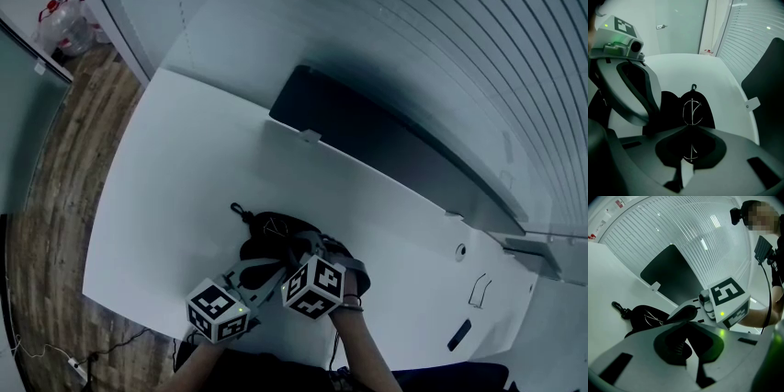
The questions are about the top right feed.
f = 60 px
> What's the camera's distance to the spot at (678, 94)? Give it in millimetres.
187 mm, roughly.
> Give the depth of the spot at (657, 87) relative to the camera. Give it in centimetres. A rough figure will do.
8 cm from the camera.
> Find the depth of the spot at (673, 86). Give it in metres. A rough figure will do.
Around 0.21 m.
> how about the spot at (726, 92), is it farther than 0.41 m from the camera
no
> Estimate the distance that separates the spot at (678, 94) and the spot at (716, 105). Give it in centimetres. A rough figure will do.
About 13 cm, straight-line.
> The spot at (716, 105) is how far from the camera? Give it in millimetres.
Around 162 mm.
